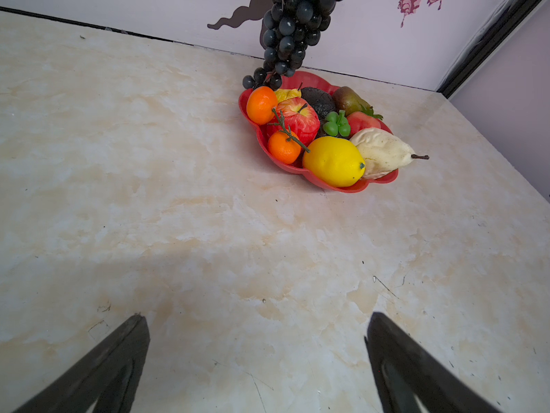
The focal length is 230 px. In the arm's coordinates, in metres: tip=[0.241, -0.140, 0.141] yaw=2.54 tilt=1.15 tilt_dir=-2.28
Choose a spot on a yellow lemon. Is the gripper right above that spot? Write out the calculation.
Yellow lemon: at (334, 161)
Spot straight below the gripper: (217, 361)
Gap right in the picture ≈ 0.113 m
Gap up in the picture ≈ 0.183 m
Picture right, in the arm's axes = (cos(yaw), sin(yaw)) = (cos(2.54), sin(2.54)) = (-0.824, 0.566)
Picture up, in the arm's axes = (-sin(yaw), cos(yaw)) = (-0.566, -0.824)
Move = gap right × picture right + gap up × picture up = 0.113 × (-0.824, 0.566) + 0.183 × (-0.566, -0.824) = (-0.197, -0.087) m
Target = tip + move = (0.241, -0.140) + (-0.197, -0.087) = (0.044, -0.227) m
Length of the move = √((-0.197)² + (-0.087)²) = 0.215 m
Lined up (within 0.02 m)? 0.215 ≥ 0.02, so no
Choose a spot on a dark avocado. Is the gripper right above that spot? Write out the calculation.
Dark avocado: at (317, 100)
Spot straight below the gripper: (217, 361)
Gap right in the picture ≈ 0.123 m
Gap up in the picture ≈ 0.327 m
Picture right, in the arm's axes = (cos(yaw), sin(yaw)) = (cos(2.54), sin(2.54)) = (-0.824, 0.566)
Picture up, in the arm's axes = (-sin(yaw), cos(yaw)) = (-0.566, -0.824)
Move = gap right × picture right + gap up × picture up = 0.123 × (-0.824, 0.566) + 0.327 × (-0.566, -0.824) = (-0.286, -0.200) m
Target = tip + move = (0.241, -0.140) + (-0.286, -0.200) = (-0.045, -0.340) m
Length of the move = √((-0.286)² + (-0.200)²) = 0.349 m
Lined up (within 0.02 m)? 0.349 ≥ 0.02, so no
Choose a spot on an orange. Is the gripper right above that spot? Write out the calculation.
Orange: at (261, 103)
Spot straight below the gripper: (217, 361)
Gap right in the picture ≈ 0.021 m
Gap up in the picture ≈ 0.244 m
Picture right, in the arm's axes = (cos(yaw), sin(yaw)) = (cos(2.54), sin(2.54)) = (-0.824, 0.566)
Picture up, in the arm's axes = (-sin(yaw), cos(yaw)) = (-0.566, -0.824)
Move = gap right × picture right + gap up × picture up = 0.021 × (-0.824, 0.566) + 0.244 × (-0.566, -0.824) = (-0.155, -0.189) m
Target = tip + move = (0.241, -0.140) + (-0.155, -0.189) = (0.086, -0.329) m
Length of the move = √((-0.155)² + (-0.189)²) = 0.244 m
Lined up (within 0.02 m)? 0.244 ≥ 0.02, so no
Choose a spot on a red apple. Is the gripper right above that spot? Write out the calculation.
Red apple: at (298, 119)
Spot straight below the gripper: (217, 361)
Gap right in the picture ≈ 0.075 m
Gap up in the picture ≈ 0.244 m
Picture right, in the arm's axes = (cos(yaw), sin(yaw)) = (cos(2.54), sin(2.54)) = (-0.824, 0.566)
Picture up, in the arm's axes = (-sin(yaw), cos(yaw)) = (-0.566, -0.824)
Move = gap right × picture right + gap up × picture up = 0.075 × (-0.824, 0.566) + 0.244 × (-0.566, -0.824) = (-0.200, -0.159) m
Target = tip + move = (0.241, -0.140) + (-0.200, -0.159) = (0.041, -0.299) m
Length of the move = √((-0.200)² + (-0.159)²) = 0.256 m
Lined up (within 0.02 m)? 0.256 ≥ 0.02, so no
